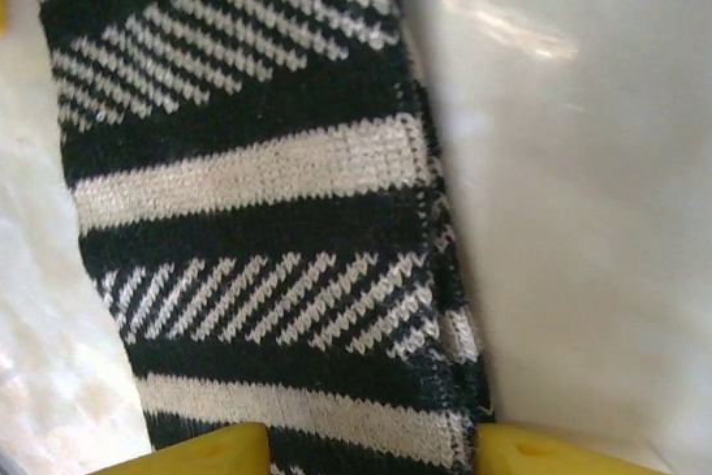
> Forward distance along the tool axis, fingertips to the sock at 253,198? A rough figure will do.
2 centimeters.
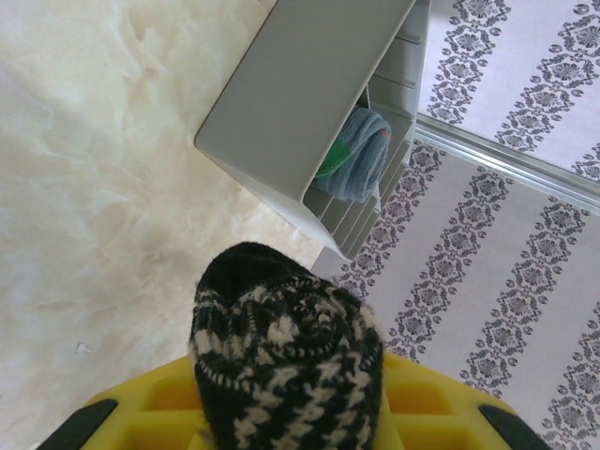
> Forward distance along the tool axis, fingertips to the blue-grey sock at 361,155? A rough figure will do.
15 centimeters.
